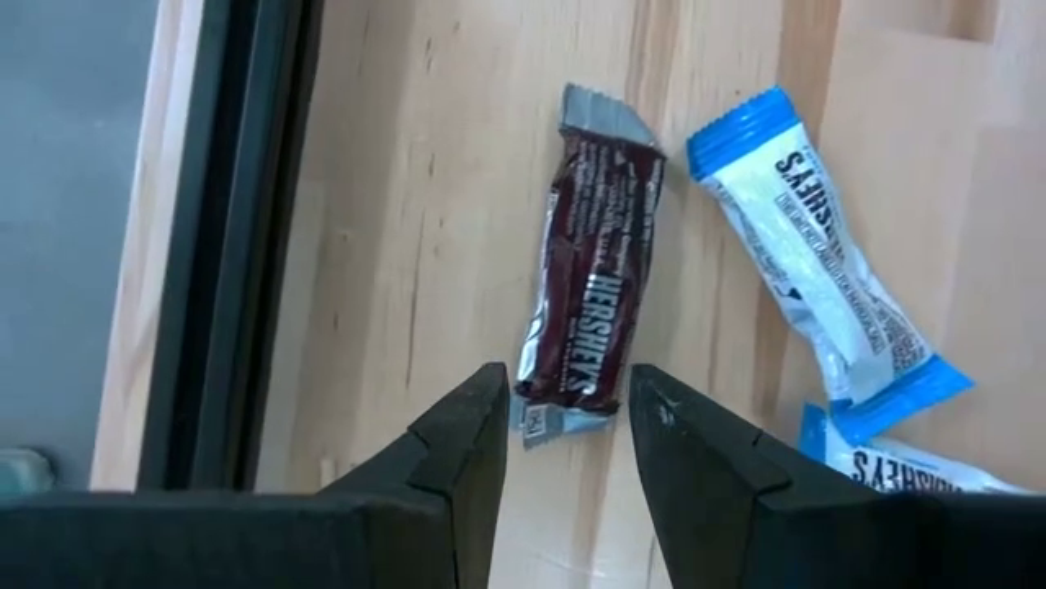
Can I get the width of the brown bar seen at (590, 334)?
I'd estimate 0.028 m.

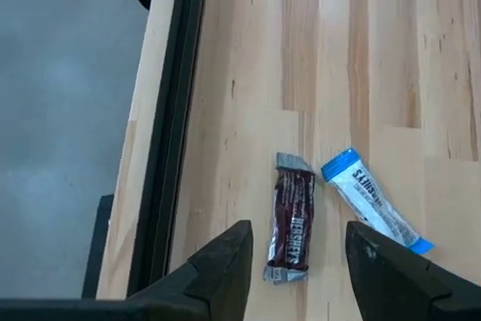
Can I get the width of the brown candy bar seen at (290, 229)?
I'd estimate 0.027 m.

